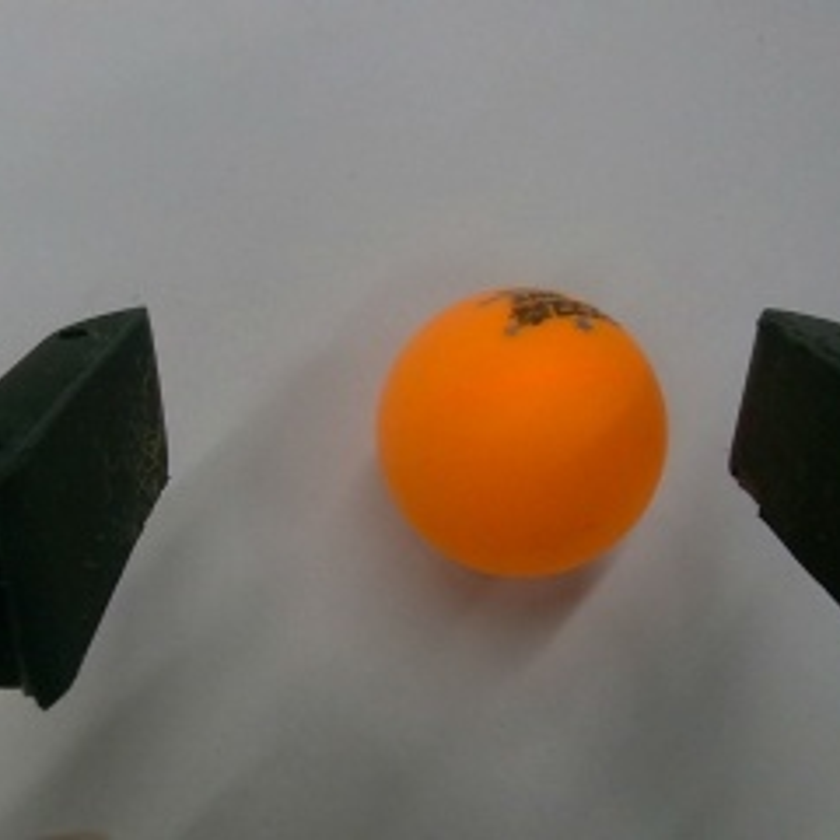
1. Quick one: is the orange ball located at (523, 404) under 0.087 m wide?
yes
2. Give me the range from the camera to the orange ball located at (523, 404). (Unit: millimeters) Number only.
91
